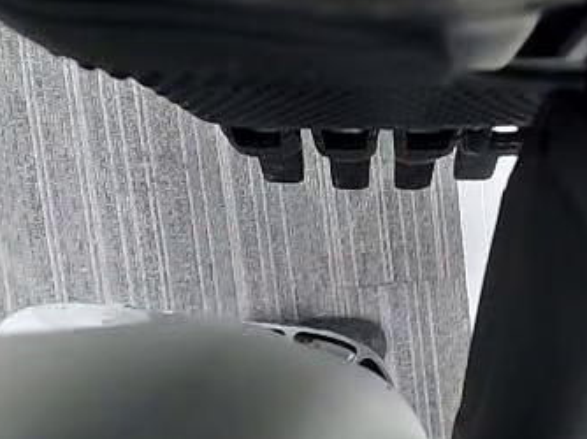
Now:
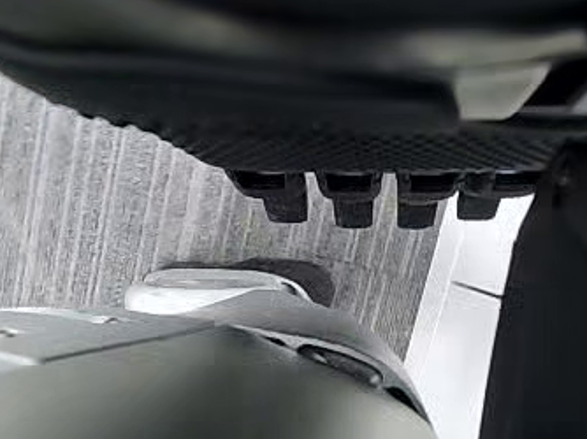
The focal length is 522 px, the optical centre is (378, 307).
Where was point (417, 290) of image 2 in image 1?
[460, 285]
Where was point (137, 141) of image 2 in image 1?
[176, 244]
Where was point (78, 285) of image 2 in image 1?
hidden
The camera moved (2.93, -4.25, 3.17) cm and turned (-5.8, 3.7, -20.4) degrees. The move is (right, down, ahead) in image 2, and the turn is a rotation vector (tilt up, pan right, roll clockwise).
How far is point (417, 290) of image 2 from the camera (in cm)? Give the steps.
Same point in image 1: (460, 285)
Lens distortion: small
Corrected for the turn = (460, 285) rotated by (5.8, -3.7, 20.4) degrees = (439, 257)
Parallax in y = 257 − 290 = -33 px
Pixels from centre = 257 − 307 = -50 px
Depth = (focal length × move down − pixels from centre × move ahead) / parallax = (522 × (-4.25) − (-50) × 3.17) / (-33) = (-2218.5 − (-158.5)) / (-33) = -2060 / (-33) = 62.4 cm
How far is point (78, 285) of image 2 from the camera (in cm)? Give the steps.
Same point in image 1: hidden, so can't triangulate
Depth ≈ 55.6 cm
